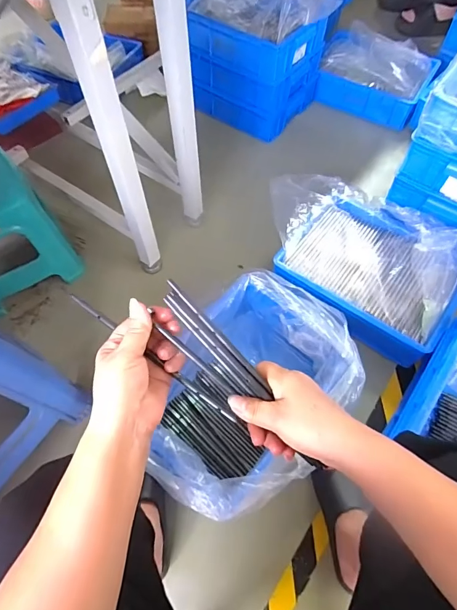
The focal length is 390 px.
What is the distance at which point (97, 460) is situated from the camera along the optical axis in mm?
318

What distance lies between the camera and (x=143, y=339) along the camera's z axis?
0.366 metres

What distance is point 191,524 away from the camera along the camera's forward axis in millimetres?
761

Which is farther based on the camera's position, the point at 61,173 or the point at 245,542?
the point at 61,173

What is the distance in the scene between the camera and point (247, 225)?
1096mm

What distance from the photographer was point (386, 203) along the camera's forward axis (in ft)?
3.393

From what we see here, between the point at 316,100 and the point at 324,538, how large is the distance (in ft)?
4.651

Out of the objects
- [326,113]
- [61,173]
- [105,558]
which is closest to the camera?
[105,558]

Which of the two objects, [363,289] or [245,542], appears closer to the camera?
[245,542]

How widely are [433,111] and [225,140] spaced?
542 millimetres

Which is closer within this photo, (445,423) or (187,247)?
(445,423)

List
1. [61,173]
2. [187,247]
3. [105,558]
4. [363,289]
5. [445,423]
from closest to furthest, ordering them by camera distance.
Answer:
[105,558] → [445,423] → [363,289] → [187,247] → [61,173]

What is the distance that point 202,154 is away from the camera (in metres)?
1.115

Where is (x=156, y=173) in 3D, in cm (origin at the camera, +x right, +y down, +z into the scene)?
(-19.8, -36.0, 105.5)

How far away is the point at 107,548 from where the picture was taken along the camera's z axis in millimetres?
307

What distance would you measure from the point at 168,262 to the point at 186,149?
303 millimetres

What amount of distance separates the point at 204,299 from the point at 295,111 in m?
0.841

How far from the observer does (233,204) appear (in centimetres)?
110.9

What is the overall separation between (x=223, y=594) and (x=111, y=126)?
2.865 feet

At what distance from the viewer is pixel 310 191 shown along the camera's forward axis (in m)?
1.075

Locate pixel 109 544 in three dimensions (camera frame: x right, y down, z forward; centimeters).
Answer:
(-9.5, 19.2, 30.8)

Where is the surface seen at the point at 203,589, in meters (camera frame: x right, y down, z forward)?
(-0.046, 0.523, 0.709)

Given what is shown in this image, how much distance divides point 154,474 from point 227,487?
13.9 centimetres
